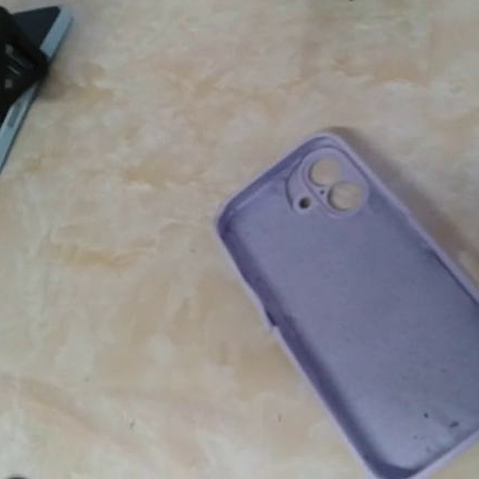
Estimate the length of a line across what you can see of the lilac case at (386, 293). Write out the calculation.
Physical size ≈ 7.6 cm
Opposite edges: (296, 362), (442, 251)
Apparent size = √((442 − 296)² + (362 − 251)²) = 183 px
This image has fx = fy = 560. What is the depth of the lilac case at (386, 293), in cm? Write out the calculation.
Depth = focal length × physical size / apparent size = 560 × 7.6 / 183 = 23.3 cm
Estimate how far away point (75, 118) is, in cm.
34.8
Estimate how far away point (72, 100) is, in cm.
35.7
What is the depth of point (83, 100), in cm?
35.3
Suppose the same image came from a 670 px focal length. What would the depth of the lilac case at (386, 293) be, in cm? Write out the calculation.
Depth = focal length × physical size / apparent size = 670 × 7.6 / 183 = 27.8 cm
